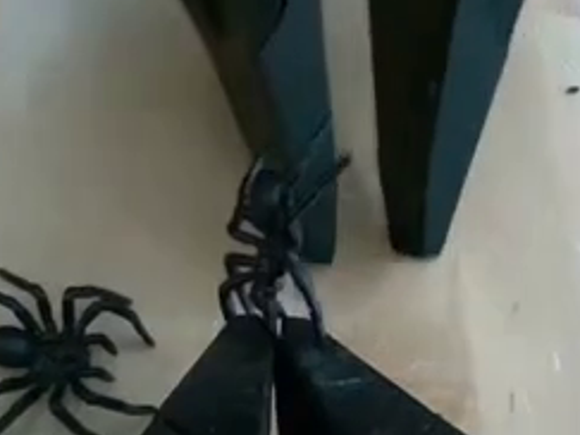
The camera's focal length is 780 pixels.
Question: I want to know how far pixel (578, 168) is from the camera. Give it in centimetres. Answer in JSON.
Answer: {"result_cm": 16.4}

Question: Work out how far pixel (96, 135) is from the camera's viewpoint. Give it in centimetres. Answer in JSON.
Answer: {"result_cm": 13.8}

Question: What distance is pixel (387, 3) from the camera at (centimetres)? Answer in JSON.
Answer: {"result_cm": 14.0}

Question: Identify the one closer to the camera: pixel (201, 151) or pixel (32, 278). Answer in JSON.
Answer: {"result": "pixel (32, 278)"}

Question: depth of pixel (13, 199)
Give it in centimetres. Answer in JSON.
Answer: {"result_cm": 12.6}

